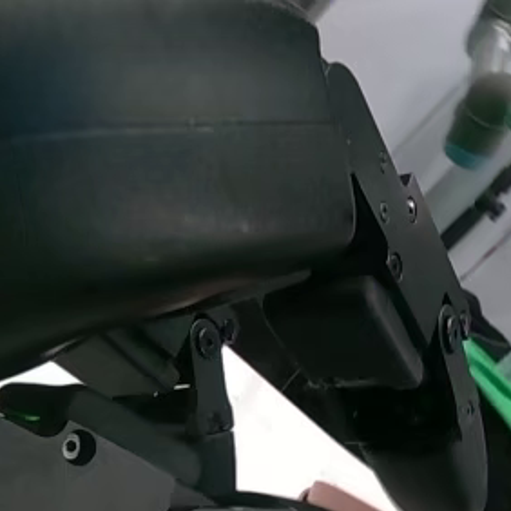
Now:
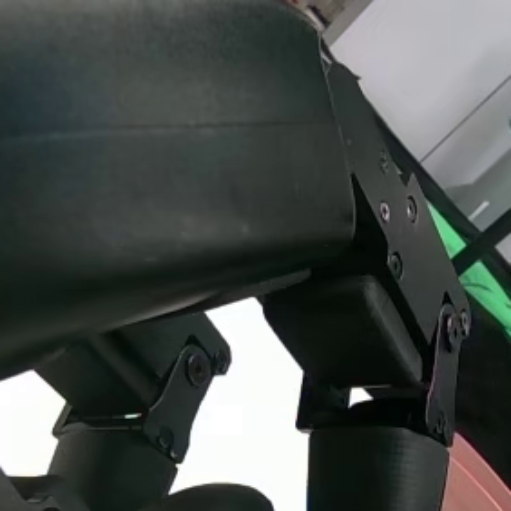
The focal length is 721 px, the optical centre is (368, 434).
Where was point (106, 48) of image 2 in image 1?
on the gripper
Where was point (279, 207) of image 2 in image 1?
on the gripper
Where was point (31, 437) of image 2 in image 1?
out of view
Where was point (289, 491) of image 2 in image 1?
out of view
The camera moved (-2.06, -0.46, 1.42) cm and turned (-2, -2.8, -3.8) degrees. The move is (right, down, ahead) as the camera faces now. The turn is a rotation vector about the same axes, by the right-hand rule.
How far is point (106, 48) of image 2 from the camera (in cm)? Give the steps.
In image 1: it moves with the camera, so can't triangulate
Depth by eye ≈ 6.5 cm
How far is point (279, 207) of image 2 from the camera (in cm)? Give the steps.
In image 1: it moves with the camera, so can't triangulate
Depth by eye ≈ 8.4 cm
